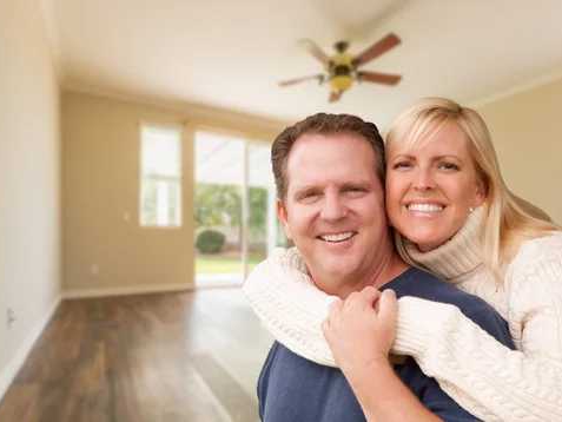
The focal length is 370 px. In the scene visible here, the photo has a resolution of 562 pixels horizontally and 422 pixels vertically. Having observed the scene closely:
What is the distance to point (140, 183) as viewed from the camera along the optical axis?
5.97m

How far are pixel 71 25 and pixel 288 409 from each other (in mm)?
4449

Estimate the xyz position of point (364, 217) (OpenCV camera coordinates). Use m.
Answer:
(0.19, 0.01, 0.84)

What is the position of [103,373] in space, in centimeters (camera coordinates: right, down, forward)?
(-128, 117, 267)

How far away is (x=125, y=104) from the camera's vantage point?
5.85m

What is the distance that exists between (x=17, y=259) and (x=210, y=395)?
5.78 feet

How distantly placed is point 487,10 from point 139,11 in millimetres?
3256

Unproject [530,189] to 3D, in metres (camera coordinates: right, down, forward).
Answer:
(3.61, -0.31, 5.33)

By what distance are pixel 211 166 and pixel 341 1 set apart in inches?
182

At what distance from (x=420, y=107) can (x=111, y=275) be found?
5759 millimetres

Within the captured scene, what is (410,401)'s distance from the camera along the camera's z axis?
1.86 ft

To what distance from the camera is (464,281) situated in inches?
35.6

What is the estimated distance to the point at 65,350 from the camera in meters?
3.15

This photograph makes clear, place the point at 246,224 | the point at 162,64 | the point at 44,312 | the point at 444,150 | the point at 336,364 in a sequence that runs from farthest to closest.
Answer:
1. the point at 246,224
2. the point at 162,64
3. the point at 44,312
4. the point at 444,150
5. the point at 336,364

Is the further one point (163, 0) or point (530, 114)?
point (530, 114)

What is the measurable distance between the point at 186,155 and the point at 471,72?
4416 millimetres

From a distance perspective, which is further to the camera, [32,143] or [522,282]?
[32,143]

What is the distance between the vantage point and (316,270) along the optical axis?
3.01 feet

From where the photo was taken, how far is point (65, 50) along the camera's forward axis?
4404mm

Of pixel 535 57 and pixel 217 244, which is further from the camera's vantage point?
pixel 217 244

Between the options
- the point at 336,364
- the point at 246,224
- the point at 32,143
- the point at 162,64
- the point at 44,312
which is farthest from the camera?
the point at 246,224

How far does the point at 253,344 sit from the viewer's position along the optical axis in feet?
11.1

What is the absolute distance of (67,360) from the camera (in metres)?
2.93
